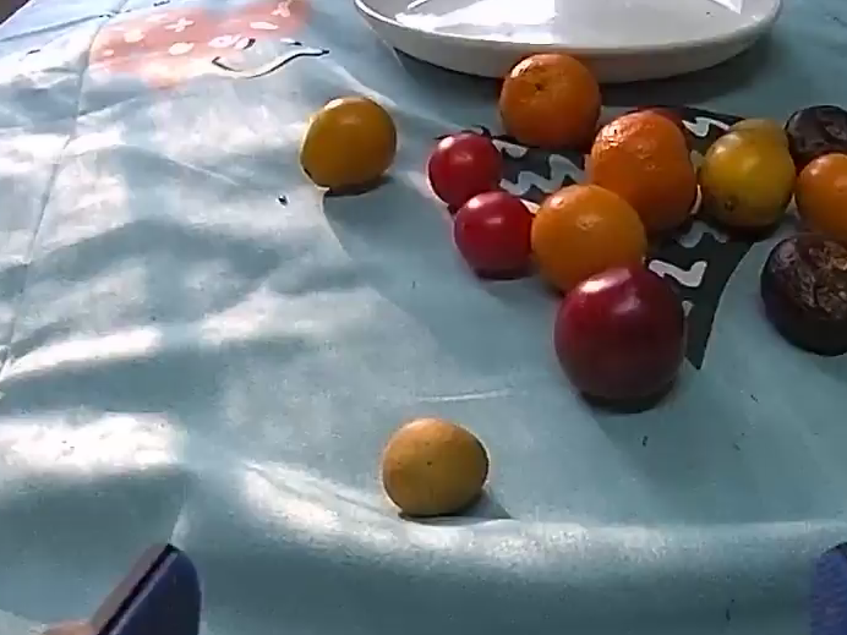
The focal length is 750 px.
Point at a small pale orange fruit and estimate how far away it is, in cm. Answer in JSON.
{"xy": [585, 228], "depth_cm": 24.5}
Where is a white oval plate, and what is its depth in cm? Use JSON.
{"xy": [646, 6], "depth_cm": 45.4}
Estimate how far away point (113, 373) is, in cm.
23.9
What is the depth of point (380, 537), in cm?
17.5
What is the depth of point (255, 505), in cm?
18.5
